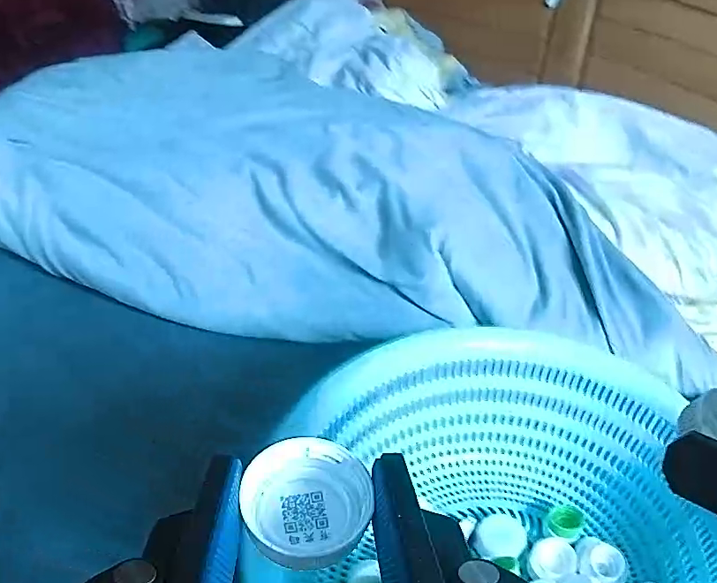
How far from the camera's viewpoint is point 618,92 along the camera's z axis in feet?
3.632

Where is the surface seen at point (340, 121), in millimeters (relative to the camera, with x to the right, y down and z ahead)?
(-24, -259, 800)

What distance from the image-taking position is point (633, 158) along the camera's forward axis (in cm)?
81.7

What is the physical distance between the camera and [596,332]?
0.534m

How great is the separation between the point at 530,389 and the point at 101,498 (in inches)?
14.05

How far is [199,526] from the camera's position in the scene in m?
0.088

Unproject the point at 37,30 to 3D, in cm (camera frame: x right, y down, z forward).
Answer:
(-86.6, -75.8, 119.6)

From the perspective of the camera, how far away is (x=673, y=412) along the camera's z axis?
0.371 meters

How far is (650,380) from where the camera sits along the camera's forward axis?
0.390 meters

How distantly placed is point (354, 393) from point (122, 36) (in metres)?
1.589

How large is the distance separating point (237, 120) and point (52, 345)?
20.92 inches

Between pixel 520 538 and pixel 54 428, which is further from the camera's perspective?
pixel 54 428

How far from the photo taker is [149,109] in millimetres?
931

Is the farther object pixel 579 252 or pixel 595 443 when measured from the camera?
pixel 579 252

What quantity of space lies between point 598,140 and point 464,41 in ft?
2.273

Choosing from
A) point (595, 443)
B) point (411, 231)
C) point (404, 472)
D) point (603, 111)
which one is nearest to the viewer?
point (404, 472)

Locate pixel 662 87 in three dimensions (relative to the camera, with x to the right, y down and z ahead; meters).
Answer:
(0.694, -0.467, 1.027)

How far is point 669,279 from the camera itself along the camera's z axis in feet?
1.979

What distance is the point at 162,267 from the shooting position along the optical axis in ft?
1.925

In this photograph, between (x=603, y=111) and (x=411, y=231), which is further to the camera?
(x=603, y=111)

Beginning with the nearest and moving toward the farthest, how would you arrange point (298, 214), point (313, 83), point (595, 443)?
1. point (595, 443)
2. point (298, 214)
3. point (313, 83)

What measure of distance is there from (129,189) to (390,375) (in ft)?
1.538

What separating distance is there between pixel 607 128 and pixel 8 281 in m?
0.967
